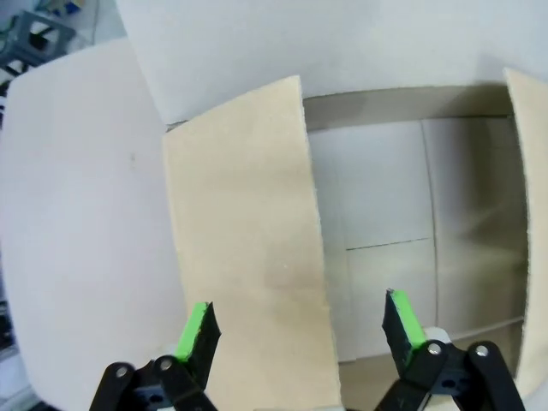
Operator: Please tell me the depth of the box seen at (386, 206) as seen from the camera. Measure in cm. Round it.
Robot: Approx. 30 cm.
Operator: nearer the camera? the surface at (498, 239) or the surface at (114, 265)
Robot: The surface at (498, 239).
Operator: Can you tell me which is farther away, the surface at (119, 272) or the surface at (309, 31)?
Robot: The surface at (119, 272).
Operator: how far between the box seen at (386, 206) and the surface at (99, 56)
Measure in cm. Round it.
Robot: Approx. 41 cm.
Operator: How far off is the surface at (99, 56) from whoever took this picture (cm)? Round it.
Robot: Approx. 34 cm.
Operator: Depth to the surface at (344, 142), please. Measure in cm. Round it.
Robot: Approx. 30 cm.
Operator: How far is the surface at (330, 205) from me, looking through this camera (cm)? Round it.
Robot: Approx. 31 cm.
